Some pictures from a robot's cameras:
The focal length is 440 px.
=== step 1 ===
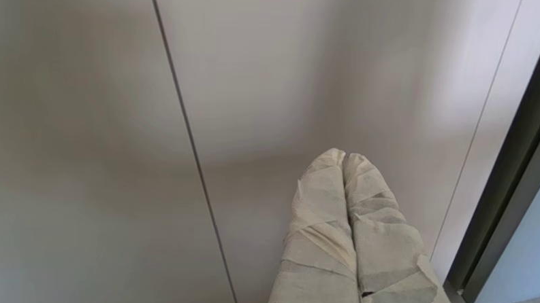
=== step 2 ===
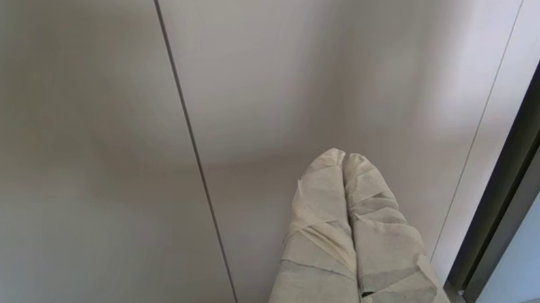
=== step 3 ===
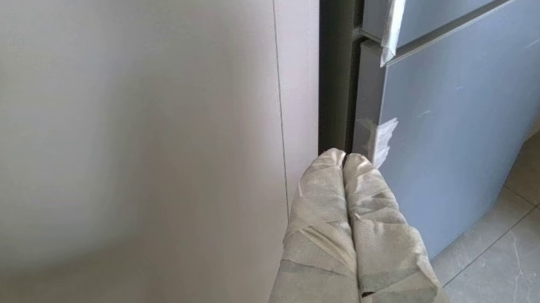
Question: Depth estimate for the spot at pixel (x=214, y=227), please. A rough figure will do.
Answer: 66 centimetres

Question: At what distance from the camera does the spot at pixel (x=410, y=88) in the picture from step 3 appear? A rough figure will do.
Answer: 61 centimetres

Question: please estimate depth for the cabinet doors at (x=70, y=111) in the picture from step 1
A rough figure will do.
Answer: 57 centimetres

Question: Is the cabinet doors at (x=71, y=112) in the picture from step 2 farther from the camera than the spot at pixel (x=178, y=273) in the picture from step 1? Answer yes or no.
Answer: No

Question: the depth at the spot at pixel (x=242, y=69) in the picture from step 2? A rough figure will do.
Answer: 58 centimetres

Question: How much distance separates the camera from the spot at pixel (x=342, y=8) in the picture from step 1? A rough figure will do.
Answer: 54 centimetres

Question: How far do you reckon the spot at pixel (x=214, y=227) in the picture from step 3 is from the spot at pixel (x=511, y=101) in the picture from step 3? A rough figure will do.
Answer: 65 centimetres

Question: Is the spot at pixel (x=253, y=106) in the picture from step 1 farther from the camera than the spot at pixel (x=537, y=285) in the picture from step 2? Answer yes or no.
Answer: No

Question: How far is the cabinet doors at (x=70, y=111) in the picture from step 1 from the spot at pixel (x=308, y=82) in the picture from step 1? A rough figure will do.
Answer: 30 centimetres

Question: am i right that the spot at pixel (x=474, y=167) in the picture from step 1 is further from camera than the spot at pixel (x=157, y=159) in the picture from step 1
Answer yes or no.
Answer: Yes

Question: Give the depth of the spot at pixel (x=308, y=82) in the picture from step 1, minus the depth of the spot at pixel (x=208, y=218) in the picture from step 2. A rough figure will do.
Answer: -15 centimetres

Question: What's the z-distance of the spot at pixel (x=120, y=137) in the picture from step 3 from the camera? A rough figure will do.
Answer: 48 centimetres

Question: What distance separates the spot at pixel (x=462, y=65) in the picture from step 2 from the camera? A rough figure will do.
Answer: 63 centimetres

